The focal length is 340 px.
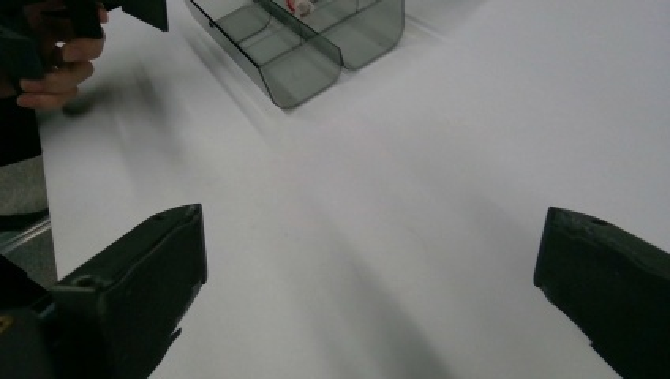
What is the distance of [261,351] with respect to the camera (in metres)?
0.16

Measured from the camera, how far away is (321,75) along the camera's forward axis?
0.26 m

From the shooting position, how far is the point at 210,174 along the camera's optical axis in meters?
0.24

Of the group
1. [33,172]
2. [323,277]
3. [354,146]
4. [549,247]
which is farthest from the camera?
[33,172]

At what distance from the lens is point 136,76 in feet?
1.08

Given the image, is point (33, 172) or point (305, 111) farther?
point (33, 172)

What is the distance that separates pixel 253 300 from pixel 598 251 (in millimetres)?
152

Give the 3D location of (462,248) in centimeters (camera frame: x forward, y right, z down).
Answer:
(17.0, 6.4, 2.9)

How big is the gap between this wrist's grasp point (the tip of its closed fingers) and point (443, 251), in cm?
7.8

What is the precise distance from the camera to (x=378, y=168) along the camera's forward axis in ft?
0.68

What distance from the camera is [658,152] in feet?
0.57

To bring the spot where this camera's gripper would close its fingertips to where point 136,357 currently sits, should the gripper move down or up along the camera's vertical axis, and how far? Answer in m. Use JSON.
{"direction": "down", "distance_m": 0.022}

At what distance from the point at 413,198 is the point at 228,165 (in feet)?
0.42

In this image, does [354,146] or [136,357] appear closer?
[136,357]

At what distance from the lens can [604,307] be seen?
69 millimetres

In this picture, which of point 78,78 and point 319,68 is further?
point 78,78

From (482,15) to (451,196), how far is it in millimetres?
174

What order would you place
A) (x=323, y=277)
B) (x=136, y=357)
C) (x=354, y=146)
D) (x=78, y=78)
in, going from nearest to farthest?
1. (x=136, y=357)
2. (x=323, y=277)
3. (x=354, y=146)
4. (x=78, y=78)

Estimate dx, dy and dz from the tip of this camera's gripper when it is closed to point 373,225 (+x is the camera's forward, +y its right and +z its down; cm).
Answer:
(7.5, 1.3, 1.1)

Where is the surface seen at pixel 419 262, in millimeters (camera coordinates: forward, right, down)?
(170, 43, 36)

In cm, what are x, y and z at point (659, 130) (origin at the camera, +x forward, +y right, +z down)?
(18.1, 17.3, -3.2)

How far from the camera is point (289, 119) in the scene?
250 mm

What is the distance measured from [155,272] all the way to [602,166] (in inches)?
8.22

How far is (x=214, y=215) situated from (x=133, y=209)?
6.4 cm

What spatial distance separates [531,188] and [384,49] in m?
0.16

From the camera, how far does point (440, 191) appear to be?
0.19m

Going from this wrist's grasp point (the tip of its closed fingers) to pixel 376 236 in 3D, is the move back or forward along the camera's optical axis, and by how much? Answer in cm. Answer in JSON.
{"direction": "forward", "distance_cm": 7.1}
